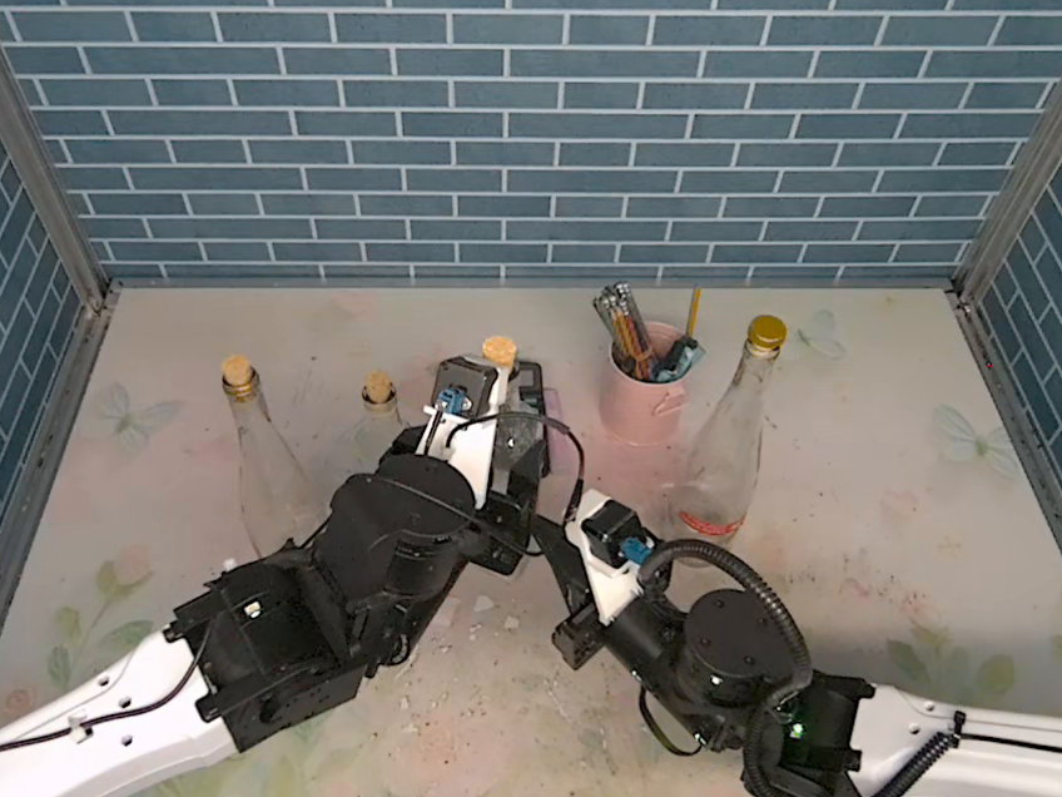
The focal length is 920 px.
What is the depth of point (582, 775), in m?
0.844
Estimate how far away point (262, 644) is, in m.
0.475
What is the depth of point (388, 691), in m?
0.890
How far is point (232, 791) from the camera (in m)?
0.833
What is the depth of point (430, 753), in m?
0.854
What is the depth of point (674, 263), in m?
1.253
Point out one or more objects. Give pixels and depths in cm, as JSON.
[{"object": "pink metal pen bucket", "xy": [639, 414], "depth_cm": 101.4}, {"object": "pens in bucket", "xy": [633, 351], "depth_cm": 101.0}]
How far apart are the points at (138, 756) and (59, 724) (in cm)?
4.1
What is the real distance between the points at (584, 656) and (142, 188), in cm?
83.0
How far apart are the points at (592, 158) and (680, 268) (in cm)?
23.5
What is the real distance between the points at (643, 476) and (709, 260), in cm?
35.7
